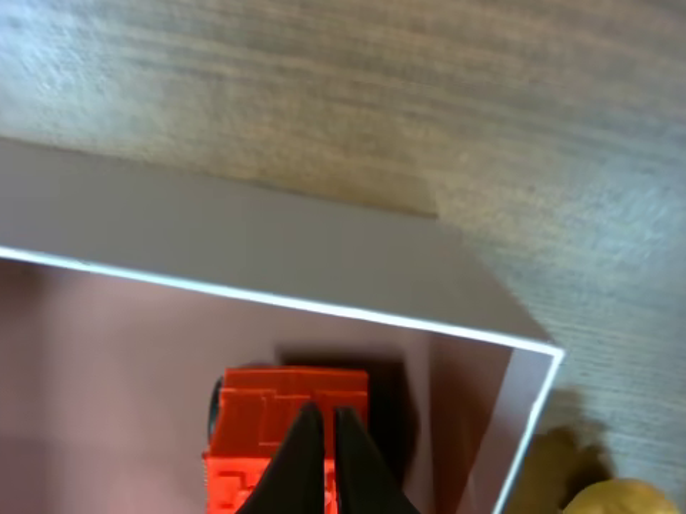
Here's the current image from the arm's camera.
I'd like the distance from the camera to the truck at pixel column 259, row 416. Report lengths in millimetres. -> 137 millimetres
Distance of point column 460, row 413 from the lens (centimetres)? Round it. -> 13 centimetres
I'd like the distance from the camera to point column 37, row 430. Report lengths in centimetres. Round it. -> 20 centimetres
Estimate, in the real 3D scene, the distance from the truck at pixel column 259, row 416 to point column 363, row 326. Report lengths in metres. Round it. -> 0.06 metres
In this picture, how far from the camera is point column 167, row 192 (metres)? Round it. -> 0.13 metres
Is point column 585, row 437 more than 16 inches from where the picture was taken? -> No
